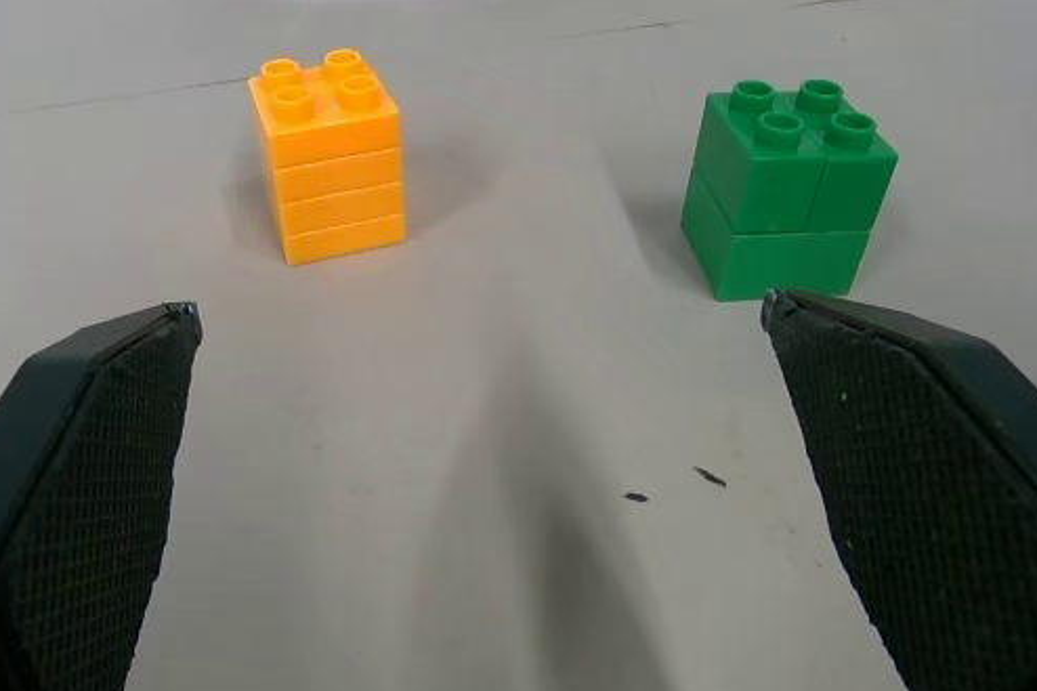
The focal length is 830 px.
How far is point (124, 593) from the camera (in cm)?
7.6
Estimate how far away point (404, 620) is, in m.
0.134
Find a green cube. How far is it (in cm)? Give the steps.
Pixel: (819, 261)
Opposite edges: (683, 225), (849, 287)
Apparent size = √((849 − 683)² + (287 − 225)²) = 177 px
True size ≈ 4.0 cm
Depth = focal length × true size / apparent size = 830 × 4.0 / 177 = 18.8 cm
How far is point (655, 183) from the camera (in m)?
0.237
